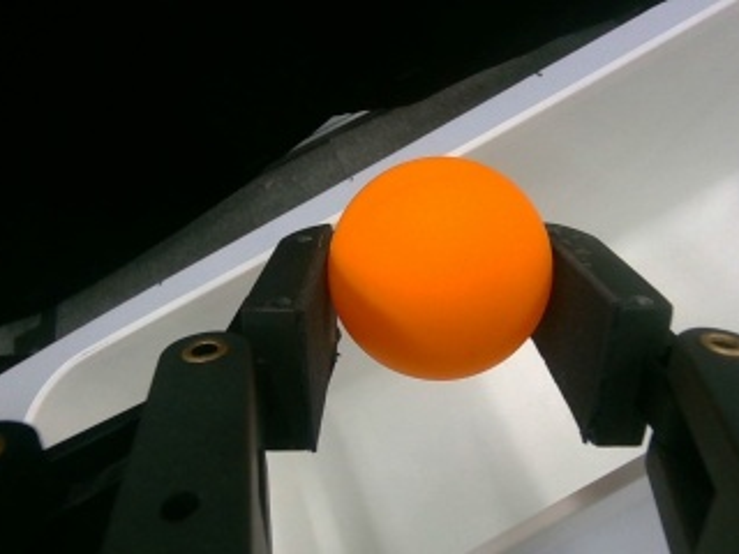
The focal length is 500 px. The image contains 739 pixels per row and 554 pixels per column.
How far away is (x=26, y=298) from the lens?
118.4cm

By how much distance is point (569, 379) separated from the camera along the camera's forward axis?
0.281 ft

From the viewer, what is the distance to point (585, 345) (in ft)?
0.261

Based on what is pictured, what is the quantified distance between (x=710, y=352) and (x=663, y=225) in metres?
0.162

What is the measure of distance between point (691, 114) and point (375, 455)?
177 mm

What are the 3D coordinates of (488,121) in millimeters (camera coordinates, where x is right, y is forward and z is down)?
(68, 282, -89)

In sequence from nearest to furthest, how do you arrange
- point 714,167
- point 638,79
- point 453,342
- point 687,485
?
point 687,485, point 453,342, point 638,79, point 714,167

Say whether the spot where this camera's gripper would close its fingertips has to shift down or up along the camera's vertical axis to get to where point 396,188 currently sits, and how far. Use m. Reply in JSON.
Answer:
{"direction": "up", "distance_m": 0.023}

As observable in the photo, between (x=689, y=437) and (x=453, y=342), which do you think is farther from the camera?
(x=453, y=342)

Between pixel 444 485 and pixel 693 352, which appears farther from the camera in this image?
pixel 444 485

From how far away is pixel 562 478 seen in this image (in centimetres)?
18.3

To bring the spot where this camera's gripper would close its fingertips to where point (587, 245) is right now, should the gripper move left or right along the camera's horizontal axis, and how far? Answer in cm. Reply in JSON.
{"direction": "right", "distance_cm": 2.5}

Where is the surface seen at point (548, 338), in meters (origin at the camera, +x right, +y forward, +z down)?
(0.034, 0.094, 0.012)

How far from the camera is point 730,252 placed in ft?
0.639

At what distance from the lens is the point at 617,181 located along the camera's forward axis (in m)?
0.179

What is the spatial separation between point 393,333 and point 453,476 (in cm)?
13.3

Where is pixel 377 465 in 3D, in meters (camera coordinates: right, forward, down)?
(0.004, 0.210, 0.079)

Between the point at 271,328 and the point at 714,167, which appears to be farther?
the point at 714,167

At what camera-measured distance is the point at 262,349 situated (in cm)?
7.7

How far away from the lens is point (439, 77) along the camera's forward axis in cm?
107.6

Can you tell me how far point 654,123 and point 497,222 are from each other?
0.114 meters

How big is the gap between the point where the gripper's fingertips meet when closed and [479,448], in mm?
111

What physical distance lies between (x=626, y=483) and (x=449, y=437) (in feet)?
0.432

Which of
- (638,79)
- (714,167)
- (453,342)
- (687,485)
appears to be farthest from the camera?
(714,167)

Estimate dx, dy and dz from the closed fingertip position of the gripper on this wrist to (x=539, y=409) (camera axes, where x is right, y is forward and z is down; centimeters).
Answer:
(5.3, 8.5, 4.7)

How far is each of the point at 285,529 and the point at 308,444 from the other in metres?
0.148

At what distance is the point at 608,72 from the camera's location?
14.2 centimetres
